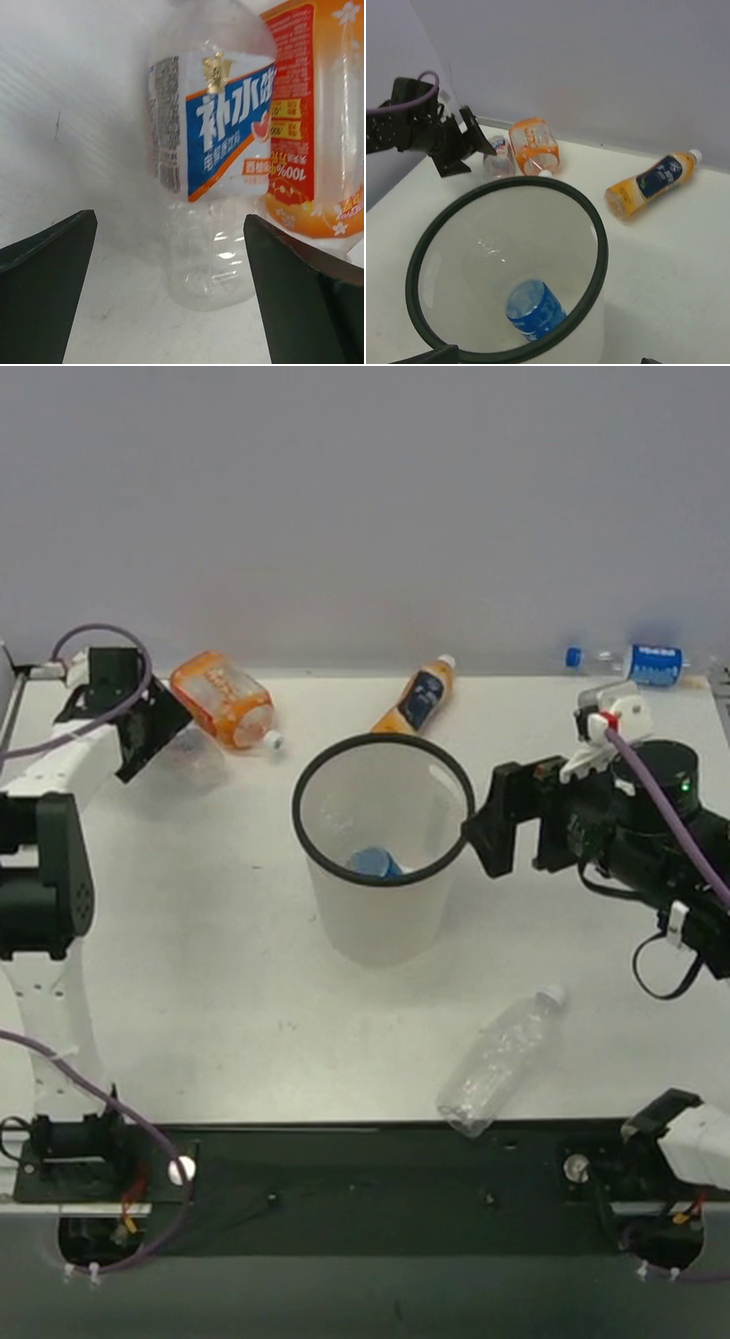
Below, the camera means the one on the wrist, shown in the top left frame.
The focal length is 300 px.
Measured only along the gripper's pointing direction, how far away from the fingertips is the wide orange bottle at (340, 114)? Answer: 4.8 cm
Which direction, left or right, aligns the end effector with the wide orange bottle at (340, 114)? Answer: right
